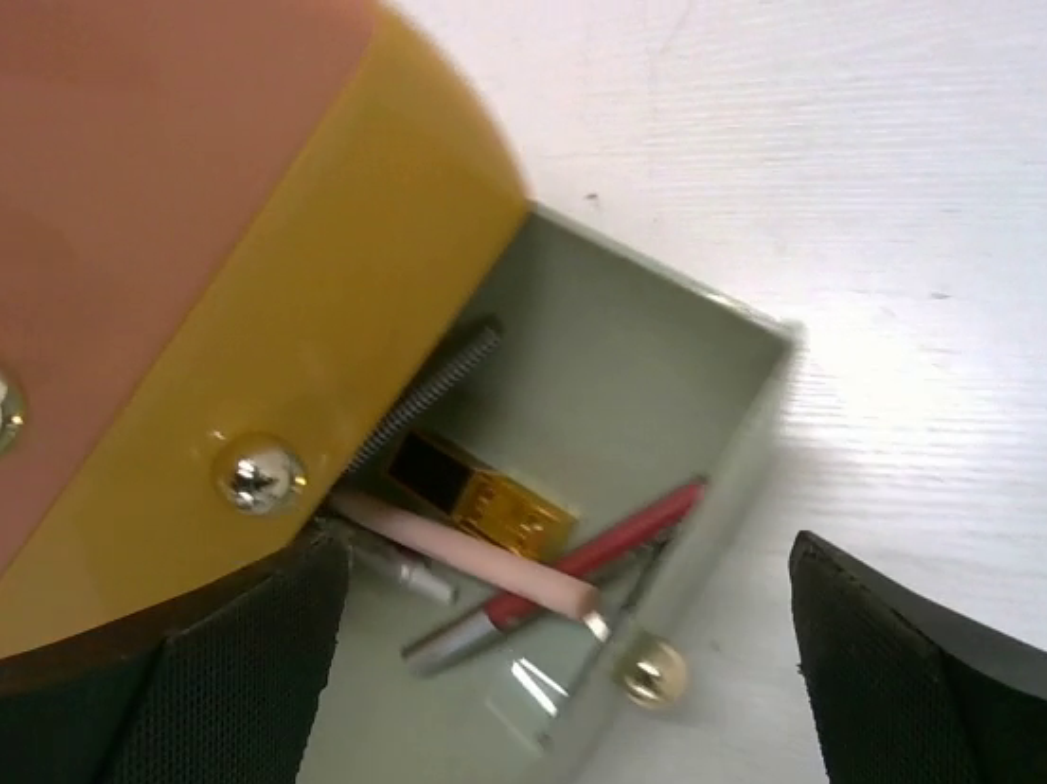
Width-wise, the gold knob near (x=656, y=677) comes in at 0.02 m.
The depth at the pink pencil near (x=481, y=559) is 0.27 m.
Measured point to point, the gold knob near (x=656, y=677) and the pink pencil near (x=481, y=559) are 0.08 m apart.
The camera's distance to the gold knob near (x=656, y=677) comes out to 0.23 m.
